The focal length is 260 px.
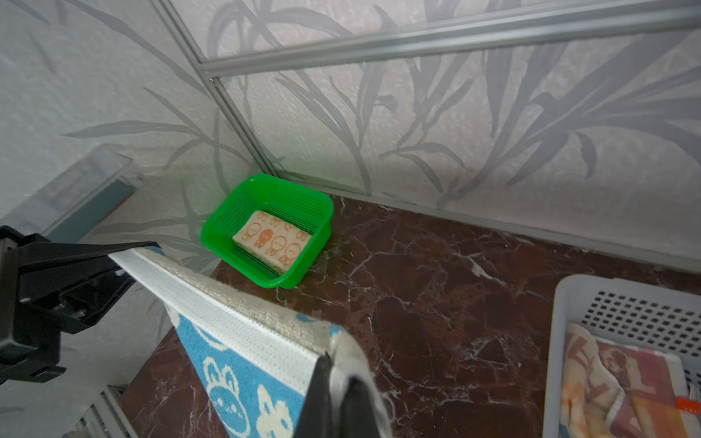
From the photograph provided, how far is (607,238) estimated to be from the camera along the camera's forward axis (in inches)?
21.54

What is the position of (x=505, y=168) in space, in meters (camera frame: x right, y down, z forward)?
(0.298, -0.092, 0.535)

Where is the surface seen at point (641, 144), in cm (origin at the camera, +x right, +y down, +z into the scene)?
(41.5, -10.1, 41.0)

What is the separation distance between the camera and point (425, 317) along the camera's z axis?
1.777 ft

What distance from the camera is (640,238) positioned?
51.7 cm

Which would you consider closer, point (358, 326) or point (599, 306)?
point (599, 306)

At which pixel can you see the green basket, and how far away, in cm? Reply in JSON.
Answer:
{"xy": [266, 181], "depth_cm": 80.3}

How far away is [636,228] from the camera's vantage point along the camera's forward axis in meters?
0.508

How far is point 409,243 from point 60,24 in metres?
0.823

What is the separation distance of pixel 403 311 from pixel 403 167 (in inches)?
12.27

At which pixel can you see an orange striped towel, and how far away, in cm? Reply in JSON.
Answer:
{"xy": [617, 386], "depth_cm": 40.2}

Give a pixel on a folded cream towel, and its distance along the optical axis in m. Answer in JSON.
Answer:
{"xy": [272, 241], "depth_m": 0.744}

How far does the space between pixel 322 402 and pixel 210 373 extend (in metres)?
0.151

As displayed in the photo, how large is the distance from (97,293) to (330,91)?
52.2cm

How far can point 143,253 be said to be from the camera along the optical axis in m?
0.186

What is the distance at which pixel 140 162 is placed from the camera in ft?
2.031

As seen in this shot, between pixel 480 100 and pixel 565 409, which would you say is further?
pixel 480 100

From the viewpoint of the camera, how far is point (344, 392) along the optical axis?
0.075 meters

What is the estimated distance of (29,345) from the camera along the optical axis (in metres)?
0.157

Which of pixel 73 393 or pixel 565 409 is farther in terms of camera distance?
pixel 73 393
